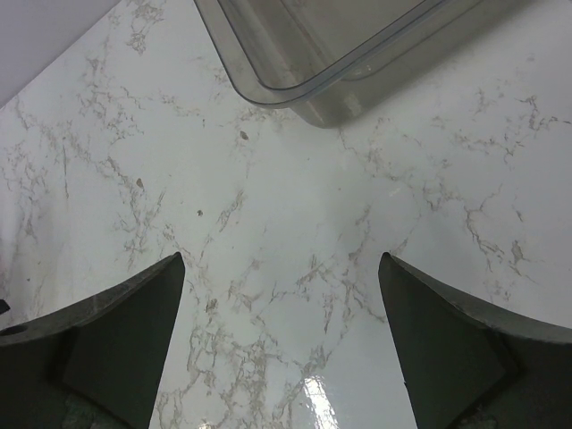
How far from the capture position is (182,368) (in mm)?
275

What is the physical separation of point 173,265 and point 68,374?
6.8cm

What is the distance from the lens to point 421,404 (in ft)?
0.35

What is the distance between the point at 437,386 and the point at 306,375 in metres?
0.15

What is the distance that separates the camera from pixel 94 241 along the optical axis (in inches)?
14.50

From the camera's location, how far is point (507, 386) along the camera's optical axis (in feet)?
0.21

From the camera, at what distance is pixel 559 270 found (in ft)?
0.62

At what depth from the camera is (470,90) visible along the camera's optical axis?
23.8 cm

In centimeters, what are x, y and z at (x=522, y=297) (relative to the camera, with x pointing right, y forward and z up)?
(13.2, 19.2, -4.5)

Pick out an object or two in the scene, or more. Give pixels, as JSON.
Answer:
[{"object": "bin", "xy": [340, 54]}]

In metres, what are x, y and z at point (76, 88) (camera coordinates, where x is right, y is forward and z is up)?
(-0.290, 0.482, 0.177)

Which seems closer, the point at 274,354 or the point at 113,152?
the point at 274,354

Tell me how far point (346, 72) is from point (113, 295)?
0.16m

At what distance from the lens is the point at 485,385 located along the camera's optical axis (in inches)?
2.84

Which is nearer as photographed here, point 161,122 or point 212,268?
point 212,268

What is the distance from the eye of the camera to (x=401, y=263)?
0.429ft

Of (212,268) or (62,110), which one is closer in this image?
(212,268)

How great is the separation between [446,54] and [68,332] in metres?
0.28
